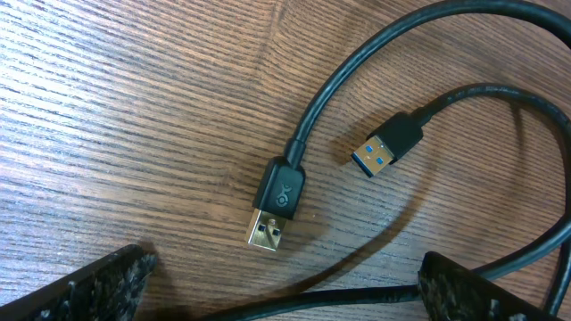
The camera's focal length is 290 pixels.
1. Tell me how far into the scene the spot at (492, 296) sits, measured from the camera. I need it in cm.
Approximately 6.5 cm.
2. Tell me how far into the scene the spot at (164, 184) sits, measured from the camera. I need it in cm.
Approximately 9.9 cm.
3. At what distance from the camera does the spot at (214, 124) appear (cm)?
Approximately 10.3 cm.
4. Is the gap between the camera and the spot at (229, 172) smaller than 20 cm?
Yes.
5. At what distance from the camera does the spot at (276, 283) appear (cm)?
Approximately 11.4 cm.
6. Tell me the distance from the camera to the spot at (293, 219). I need it in cm.
Approximately 11.4 cm.
7. Guess how far the spot at (253, 94) is from the lens. I need it in cm.
Approximately 10.6 cm.
